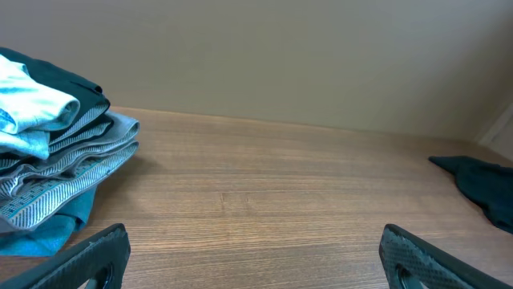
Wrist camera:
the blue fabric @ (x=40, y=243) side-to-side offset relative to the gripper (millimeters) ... left 201
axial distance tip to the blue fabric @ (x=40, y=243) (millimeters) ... 104
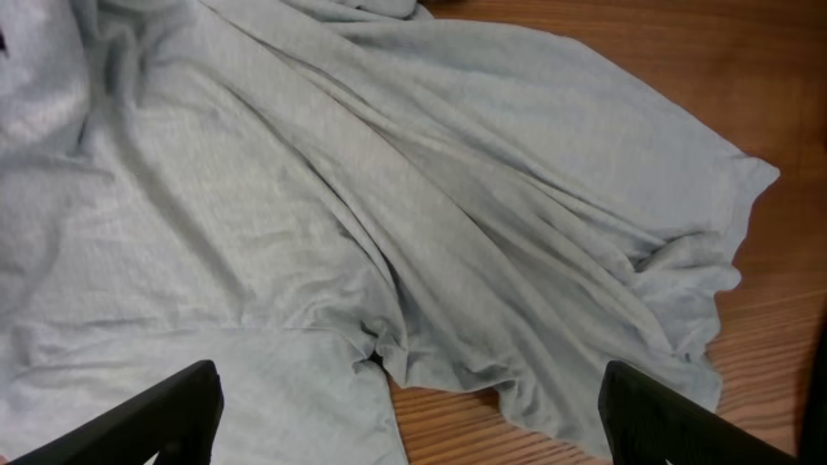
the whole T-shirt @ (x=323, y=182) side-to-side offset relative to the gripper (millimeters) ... left 58
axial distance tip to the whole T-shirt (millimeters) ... 186
